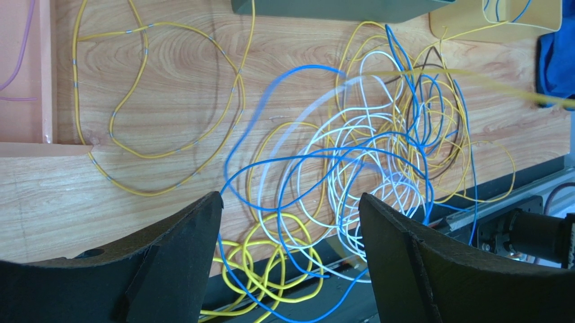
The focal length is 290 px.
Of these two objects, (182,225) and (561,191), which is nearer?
(182,225)

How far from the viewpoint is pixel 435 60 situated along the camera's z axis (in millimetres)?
339

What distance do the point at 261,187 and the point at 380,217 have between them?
0.464 ft

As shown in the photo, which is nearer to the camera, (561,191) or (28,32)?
(28,32)

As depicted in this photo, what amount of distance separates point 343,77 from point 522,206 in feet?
1.280

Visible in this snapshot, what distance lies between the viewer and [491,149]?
16.39 inches

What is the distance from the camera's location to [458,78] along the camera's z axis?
365 millimetres

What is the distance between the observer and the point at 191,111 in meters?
0.210

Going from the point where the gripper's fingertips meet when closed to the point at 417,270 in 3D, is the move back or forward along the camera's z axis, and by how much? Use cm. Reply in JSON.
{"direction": "back", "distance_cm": 6.9}

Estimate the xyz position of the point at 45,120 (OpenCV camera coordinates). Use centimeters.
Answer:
(-12.4, -2.2, 14.5)

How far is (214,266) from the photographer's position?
0.225m

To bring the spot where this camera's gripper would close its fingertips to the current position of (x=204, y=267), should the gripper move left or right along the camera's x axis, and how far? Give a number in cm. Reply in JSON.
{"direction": "left", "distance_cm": 3.5}

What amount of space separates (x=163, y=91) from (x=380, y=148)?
207mm

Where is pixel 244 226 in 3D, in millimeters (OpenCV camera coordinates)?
(-38, 50, 235)

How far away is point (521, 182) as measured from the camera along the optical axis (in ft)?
1.586

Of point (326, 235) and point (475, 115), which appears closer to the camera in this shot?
point (326, 235)

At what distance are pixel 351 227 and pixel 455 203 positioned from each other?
0.609 feet

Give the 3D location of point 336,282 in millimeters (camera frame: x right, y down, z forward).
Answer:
(44, 116, 286)

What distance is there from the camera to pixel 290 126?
25.0 centimetres

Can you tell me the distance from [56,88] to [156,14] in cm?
7.8

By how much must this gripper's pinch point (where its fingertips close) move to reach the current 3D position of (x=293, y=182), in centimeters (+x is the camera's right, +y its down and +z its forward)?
(0.2, -0.3, 10.5)

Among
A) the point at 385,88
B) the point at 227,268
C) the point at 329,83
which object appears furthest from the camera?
the point at 385,88

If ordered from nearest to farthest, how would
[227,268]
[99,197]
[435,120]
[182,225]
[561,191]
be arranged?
[182,225] < [99,197] < [227,268] < [435,120] < [561,191]

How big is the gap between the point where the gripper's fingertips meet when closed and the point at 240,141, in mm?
97

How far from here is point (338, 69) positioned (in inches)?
10.65

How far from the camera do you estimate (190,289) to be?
0.102m

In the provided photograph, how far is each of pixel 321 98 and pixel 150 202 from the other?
165 mm
